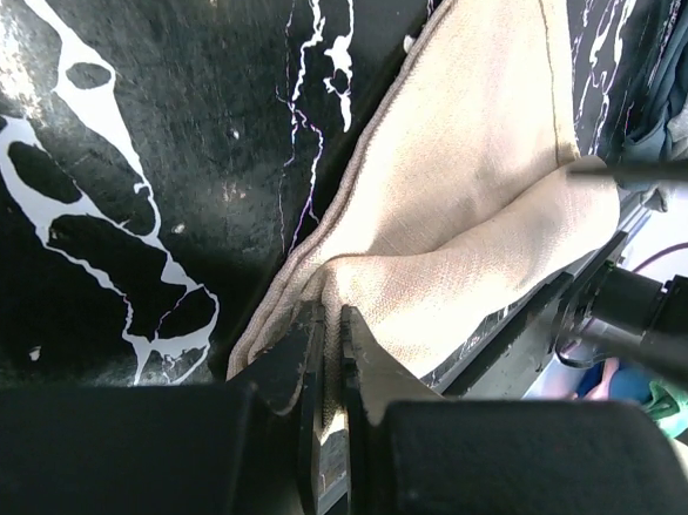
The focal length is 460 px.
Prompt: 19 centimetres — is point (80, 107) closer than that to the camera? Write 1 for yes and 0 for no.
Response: 1

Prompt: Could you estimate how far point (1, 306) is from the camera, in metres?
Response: Close to 0.086 metres.

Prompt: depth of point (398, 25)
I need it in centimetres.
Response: Roughly 13.7 centimetres.

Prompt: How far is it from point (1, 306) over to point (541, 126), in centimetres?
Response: Close to 24.8 centimetres.

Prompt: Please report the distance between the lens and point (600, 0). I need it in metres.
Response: 0.246 metres or so.

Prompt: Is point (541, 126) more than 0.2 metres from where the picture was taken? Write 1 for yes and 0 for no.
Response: 1

